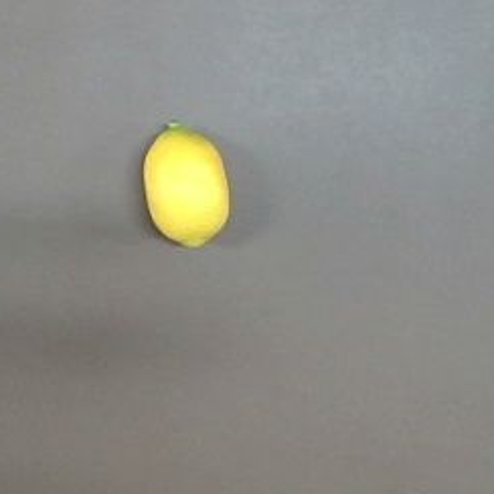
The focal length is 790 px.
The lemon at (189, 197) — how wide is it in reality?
6.0 centimetres.

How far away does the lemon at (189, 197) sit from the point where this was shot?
55.5 centimetres.

